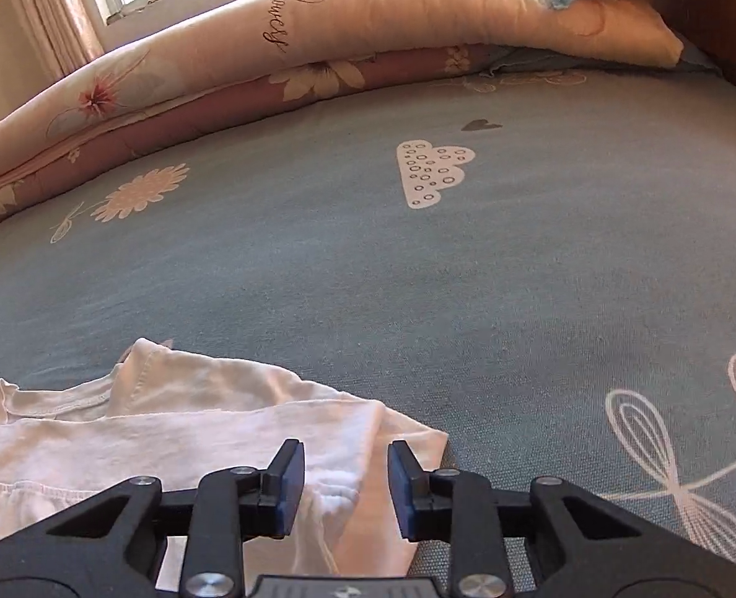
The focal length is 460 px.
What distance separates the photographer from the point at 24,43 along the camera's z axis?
1700 mm

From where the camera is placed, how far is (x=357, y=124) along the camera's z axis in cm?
52.5

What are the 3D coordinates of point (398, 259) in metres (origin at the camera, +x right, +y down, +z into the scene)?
(0.019, -0.026, 0.298)

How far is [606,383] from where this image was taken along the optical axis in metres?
0.194

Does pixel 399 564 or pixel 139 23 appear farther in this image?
pixel 139 23

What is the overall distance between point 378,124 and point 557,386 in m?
0.403

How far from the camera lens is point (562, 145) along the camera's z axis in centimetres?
38.2

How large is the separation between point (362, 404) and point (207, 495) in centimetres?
11.9

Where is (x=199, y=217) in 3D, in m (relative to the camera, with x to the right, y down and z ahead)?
(-0.167, -0.084, 0.435)

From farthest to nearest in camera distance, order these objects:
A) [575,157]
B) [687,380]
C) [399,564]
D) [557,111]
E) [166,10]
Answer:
[166,10] → [557,111] → [575,157] → [687,380] → [399,564]

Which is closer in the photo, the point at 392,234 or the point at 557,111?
the point at 392,234

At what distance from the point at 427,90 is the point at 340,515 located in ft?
1.938

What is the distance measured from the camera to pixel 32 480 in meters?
0.216

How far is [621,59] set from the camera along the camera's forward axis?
522 millimetres

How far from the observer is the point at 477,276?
0.883ft

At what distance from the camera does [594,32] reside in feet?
1.642

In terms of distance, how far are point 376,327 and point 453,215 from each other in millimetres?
118

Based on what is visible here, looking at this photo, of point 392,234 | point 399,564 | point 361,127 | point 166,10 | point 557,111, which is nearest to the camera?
point 399,564

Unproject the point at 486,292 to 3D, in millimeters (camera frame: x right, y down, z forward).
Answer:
(67, -5, 258)

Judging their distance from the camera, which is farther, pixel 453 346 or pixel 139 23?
pixel 139 23

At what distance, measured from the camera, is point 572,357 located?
0.210 meters

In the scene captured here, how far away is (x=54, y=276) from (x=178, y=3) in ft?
6.820

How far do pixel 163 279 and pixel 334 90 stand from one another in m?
0.442
